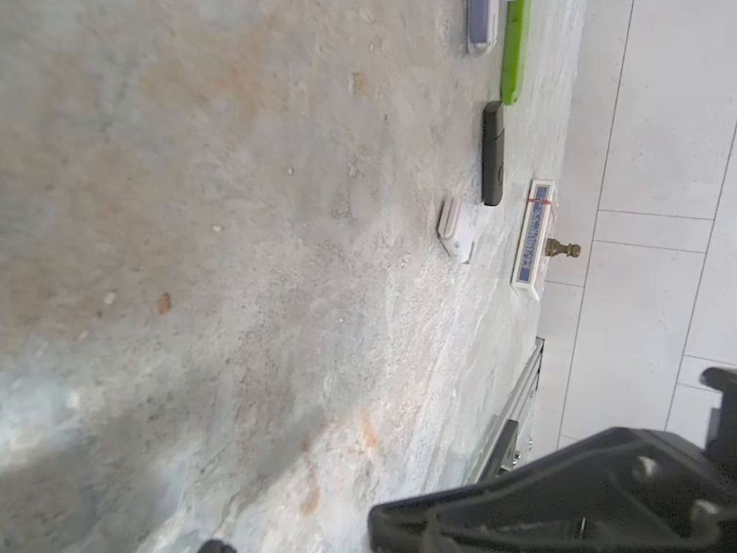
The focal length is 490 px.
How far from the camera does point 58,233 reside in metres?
0.07

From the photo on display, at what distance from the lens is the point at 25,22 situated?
59 mm

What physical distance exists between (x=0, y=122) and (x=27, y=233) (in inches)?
0.53

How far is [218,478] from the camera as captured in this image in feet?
0.34

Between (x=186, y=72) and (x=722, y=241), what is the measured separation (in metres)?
0.67

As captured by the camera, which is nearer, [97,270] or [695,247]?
[97,270]

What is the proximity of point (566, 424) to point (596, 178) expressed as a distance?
32.2 cm

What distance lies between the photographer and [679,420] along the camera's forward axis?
0.66m

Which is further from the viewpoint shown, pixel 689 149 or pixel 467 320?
pixel 689 149

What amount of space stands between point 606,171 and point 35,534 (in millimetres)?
666

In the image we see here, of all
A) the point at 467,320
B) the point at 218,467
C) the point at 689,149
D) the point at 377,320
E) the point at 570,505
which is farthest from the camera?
the point at 689,149

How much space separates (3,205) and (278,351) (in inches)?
2.75

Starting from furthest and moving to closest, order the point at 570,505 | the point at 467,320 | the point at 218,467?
the point at 467,320, the point at 570,505, the point at 218,467

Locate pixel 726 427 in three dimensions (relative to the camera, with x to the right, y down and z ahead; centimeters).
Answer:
(8.7, 3.4, 12.6)

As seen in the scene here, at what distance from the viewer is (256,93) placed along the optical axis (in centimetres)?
9.9

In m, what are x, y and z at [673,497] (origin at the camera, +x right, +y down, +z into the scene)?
(0.074, 0.051, 0.126)

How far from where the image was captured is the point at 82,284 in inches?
2.75

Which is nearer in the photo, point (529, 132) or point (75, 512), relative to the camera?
point (75, 512)

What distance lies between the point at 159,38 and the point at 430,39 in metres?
0.12

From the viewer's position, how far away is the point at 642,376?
2.169 ft

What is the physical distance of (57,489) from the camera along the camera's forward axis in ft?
0.23

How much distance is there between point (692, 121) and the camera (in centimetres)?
58.0

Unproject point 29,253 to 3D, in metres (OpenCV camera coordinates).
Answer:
(-0.046, -0.003, 0.063)
